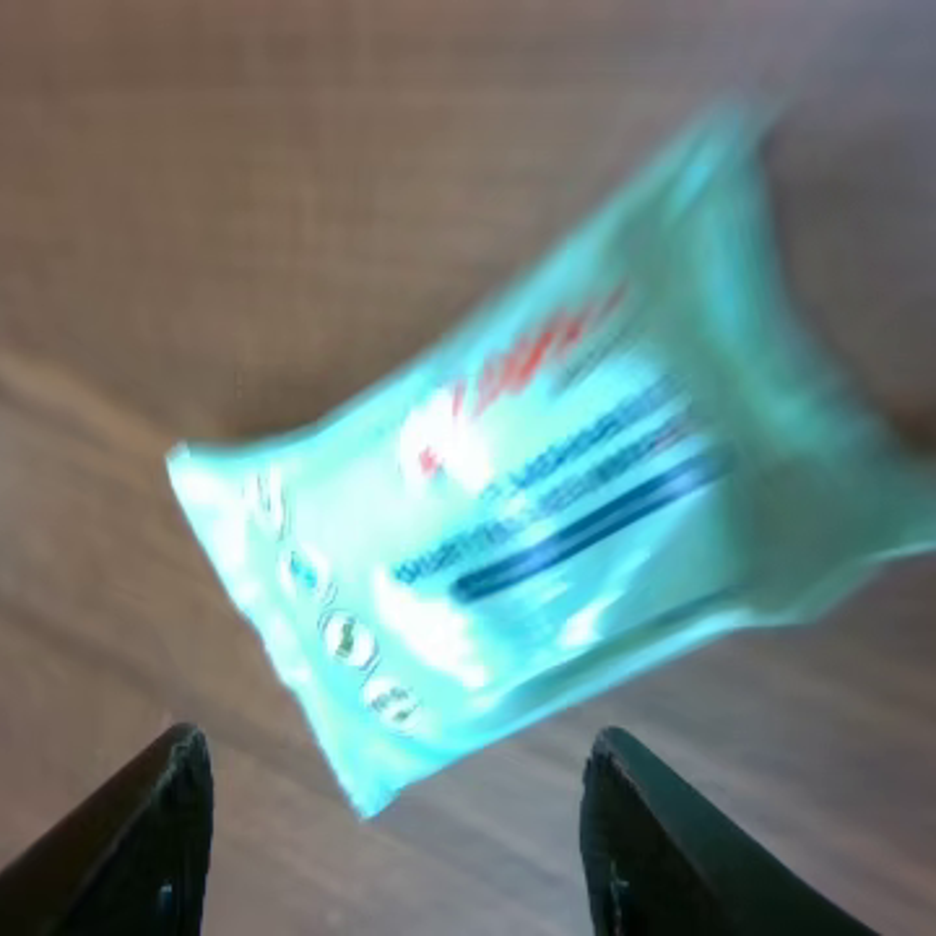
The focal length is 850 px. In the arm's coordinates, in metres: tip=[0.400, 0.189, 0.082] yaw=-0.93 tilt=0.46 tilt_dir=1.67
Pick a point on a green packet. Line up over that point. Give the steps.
Green packet: pixel (617, 484)
Going straight down, the gripper lands at: (518, 613)
Gap right in the picture ≈ 0.015 m
Gap up in the picture ≈ 0.024 m
Picture right, in the arm's axes = (cos(yaw), sin(yaw)) = (cos(-0.93), sin(-0.93)) = (0.598, -0.802)
Picture up, in the arm's axes = (-sin(yaw), cos(yaw)) = (0.802, 0.598)
Move = gap right × picture right + gap up × picture up = 0.015 × (0.598, -0.802) + 0.024 × (0.802, 0.598) = (0.028, 0.002) m
Goal = tip + move = (0.400, 0.189) + (0.028, 0.002) = (0.428, 0.191) m
Distance to move = √(0.028² + 0.002²) = 0.028 m
Lined up to begin with (within 0.02 m)? 0.028 ≥ 0.02, so no
